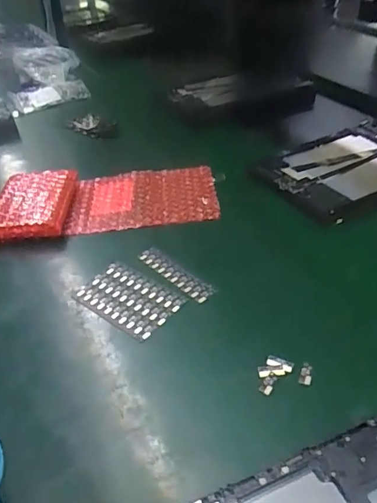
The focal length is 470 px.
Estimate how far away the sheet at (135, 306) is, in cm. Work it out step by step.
Edges: (72, 294), (185, 301)
Physical span ≈ 11.1 cm
Apparent span = √((185 - 72)² + (301 - 294)²) = 113 px
Depth = focal length · physical span / apparent span = 470 · 11.1 / 113 = 46.2 cm
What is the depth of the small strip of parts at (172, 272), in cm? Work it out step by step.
Edges: (141, 252), (209, 297)
Physical span ≈ 8.3 cm
Apparent span = √((209 - 141)² + (297 - 252)²) = 82 px
Depth = focal length · physical span / apparent span = 470 · 8.3 / 82 = 47.6 cm
